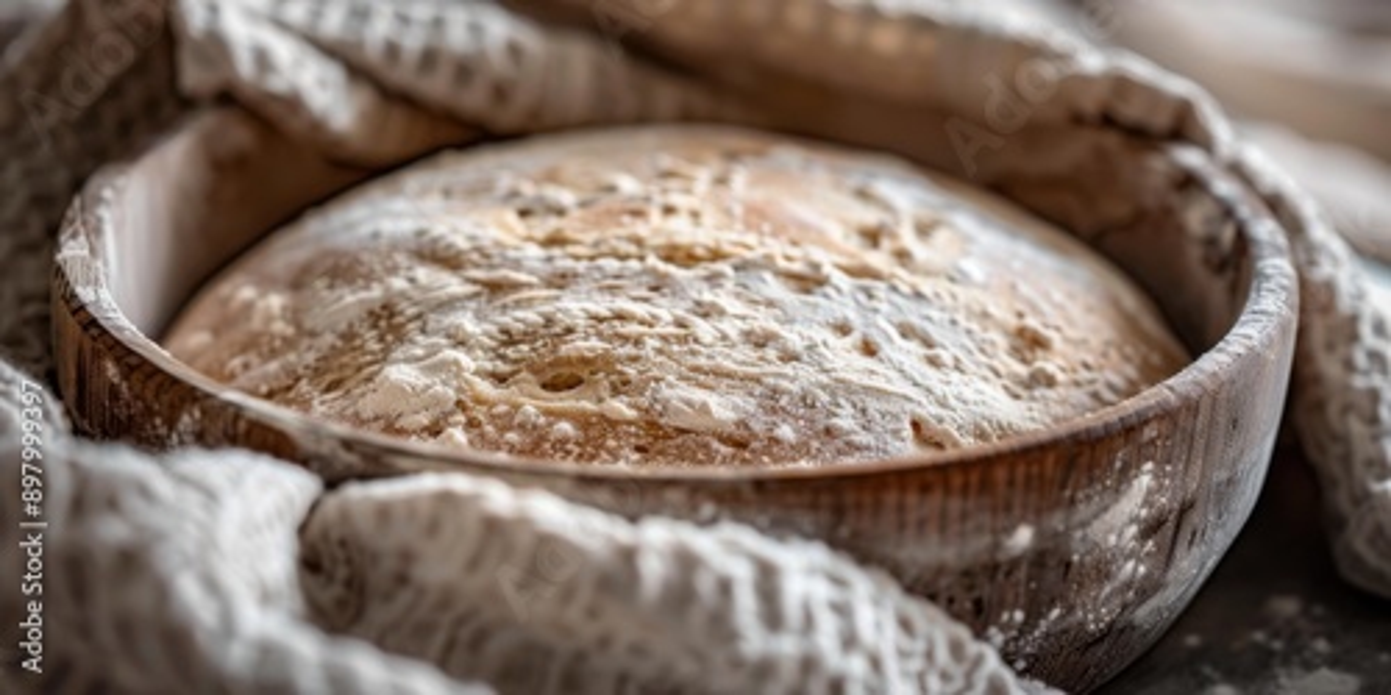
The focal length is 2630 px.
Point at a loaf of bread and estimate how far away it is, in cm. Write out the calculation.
Location: (677, 309)
Edges: (193, 301), (1169, 334)
Size in pixels = √((1169 - 193)² + (334 - 301)²) = 977 px
Real size ≈ 20.5 cm
Depth = focal length · real size / size in pixels = 2630 · 20.5 / 977 = 55.2 cm
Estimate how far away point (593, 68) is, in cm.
67.2
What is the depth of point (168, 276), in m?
0.605
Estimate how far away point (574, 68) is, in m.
0.670
